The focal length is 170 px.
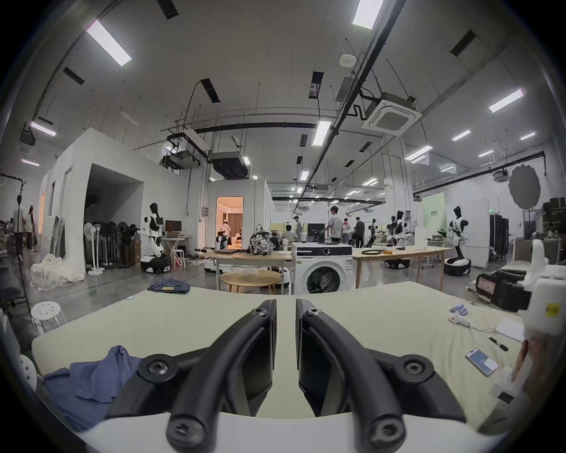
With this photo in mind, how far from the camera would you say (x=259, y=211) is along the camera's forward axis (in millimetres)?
6571

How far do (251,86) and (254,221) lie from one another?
4.85 metres

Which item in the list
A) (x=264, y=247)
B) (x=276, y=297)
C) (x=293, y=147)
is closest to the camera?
(x=276, y=297)

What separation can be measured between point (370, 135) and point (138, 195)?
29.625 ft

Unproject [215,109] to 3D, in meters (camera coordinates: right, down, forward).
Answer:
(-2.411, -4.212, 4.753)

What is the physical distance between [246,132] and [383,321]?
781.1cm

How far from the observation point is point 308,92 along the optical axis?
4151 mm

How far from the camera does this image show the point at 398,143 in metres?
5.78

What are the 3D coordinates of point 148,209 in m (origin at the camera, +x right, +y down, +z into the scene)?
(-4.031, -0.515, 3.947)

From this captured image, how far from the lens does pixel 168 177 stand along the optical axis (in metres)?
4.80

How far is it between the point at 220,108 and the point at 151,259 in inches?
208.39

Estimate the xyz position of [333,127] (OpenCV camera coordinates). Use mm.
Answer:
(1316, -2597, 3753)

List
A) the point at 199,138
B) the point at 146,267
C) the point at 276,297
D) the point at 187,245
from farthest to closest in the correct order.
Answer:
the point at 187,245
the point at 199,138
the point at 146,267
the point at 276,297

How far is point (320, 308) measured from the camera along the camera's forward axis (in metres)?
0.85

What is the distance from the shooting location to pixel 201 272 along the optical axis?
3561 mm

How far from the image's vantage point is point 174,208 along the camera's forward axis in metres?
5.20

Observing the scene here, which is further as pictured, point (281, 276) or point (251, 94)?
point (251, 94)

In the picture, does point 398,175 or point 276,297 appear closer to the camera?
point 276,297

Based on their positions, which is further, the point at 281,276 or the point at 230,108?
the point at 230,108

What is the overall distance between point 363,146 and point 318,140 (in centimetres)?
469.8

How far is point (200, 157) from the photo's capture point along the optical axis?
577.5 centimetres

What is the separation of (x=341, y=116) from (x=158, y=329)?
455.6 cm

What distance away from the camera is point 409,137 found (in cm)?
542.6
